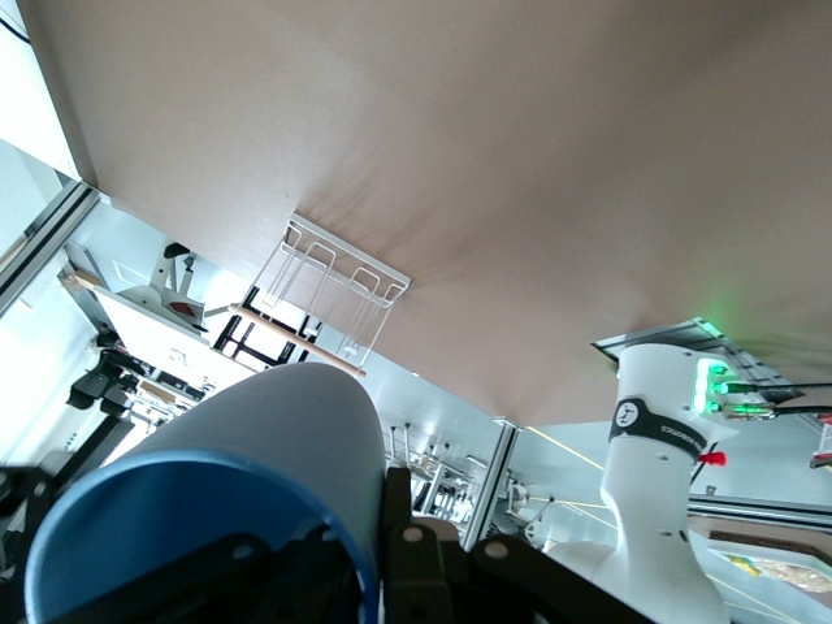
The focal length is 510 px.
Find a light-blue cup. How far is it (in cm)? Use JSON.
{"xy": [276, 458], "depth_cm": 11.3}
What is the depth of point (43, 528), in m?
0.12
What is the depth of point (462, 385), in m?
1.27
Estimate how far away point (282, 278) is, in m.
1.05
